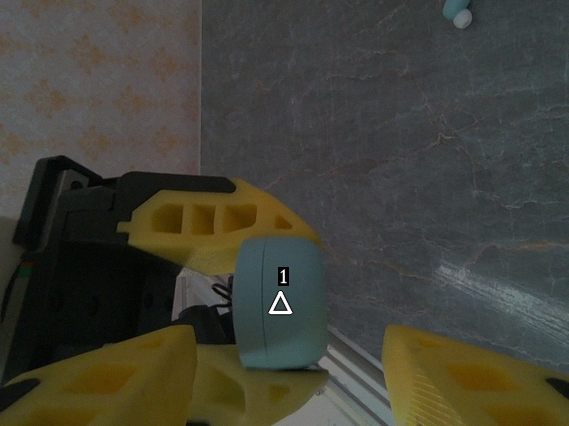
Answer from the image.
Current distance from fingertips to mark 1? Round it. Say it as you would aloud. One centimetre
